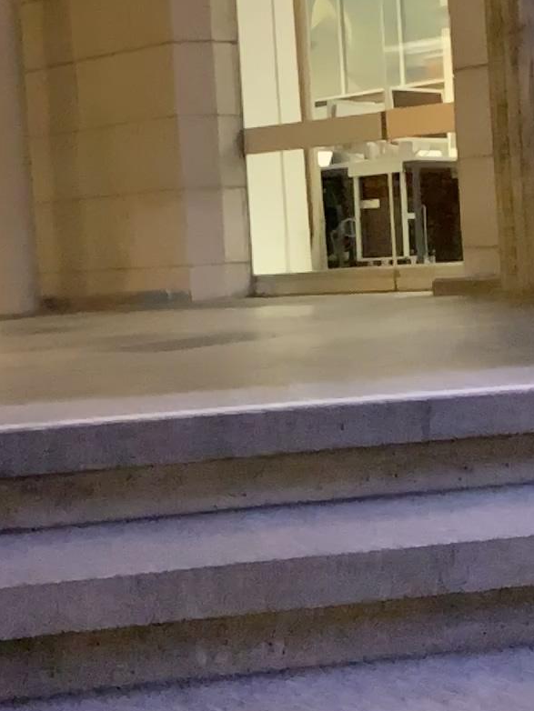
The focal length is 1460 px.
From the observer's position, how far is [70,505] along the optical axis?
2128 millimetres

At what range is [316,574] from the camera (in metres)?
1.88

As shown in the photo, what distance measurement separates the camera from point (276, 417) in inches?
86.6

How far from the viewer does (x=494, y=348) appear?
270 cm

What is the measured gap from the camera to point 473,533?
1907 millimetres

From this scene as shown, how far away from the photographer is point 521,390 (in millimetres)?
2236

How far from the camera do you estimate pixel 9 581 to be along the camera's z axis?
74.1 inches
